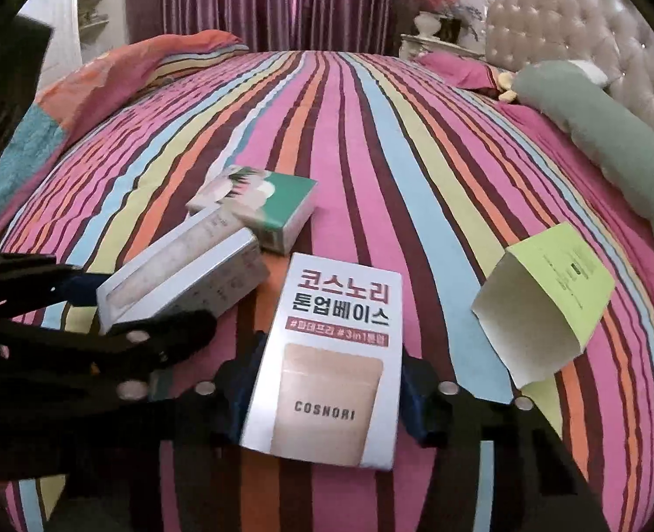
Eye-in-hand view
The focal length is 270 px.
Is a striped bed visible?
Yes.
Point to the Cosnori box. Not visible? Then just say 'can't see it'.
(x=326, y=363)
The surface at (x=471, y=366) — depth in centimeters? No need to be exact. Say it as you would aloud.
Eleven centimetres.
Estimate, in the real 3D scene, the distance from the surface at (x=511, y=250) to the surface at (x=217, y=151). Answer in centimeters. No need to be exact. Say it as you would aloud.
Twenty-five centimetres.
